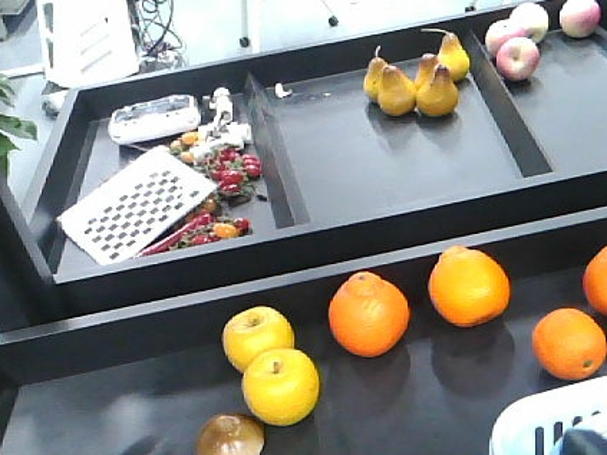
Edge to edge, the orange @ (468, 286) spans 9.1 cm.
